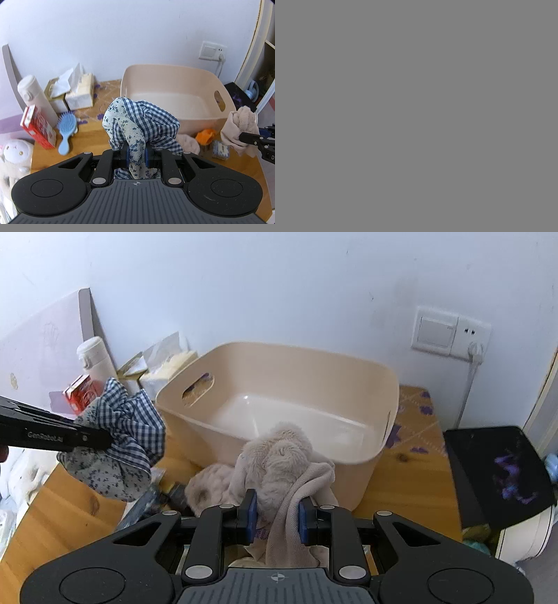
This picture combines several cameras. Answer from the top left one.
[request] Given the beige tub at (174, 96) and the white bottle at (34, 96), return the one closer to the camera.
[reply] The white bottle.
[request] Compute the depth of the blue hairbrush at (66, 127) in camera coordinates. In cm, please.
[reply] About 33 centimeters.
[request] The red carton at (38, 127) or the wooden table at (89, 136), which one's closer?
[reply] The red carton.
[request] How far does the spot at (75, 151) lie from the point of view of this shot in cm?
[reply] About 31 centimeters.
[request] the depth at the spot at (118, 102) in cm?
[reply] About 13 centimeters.
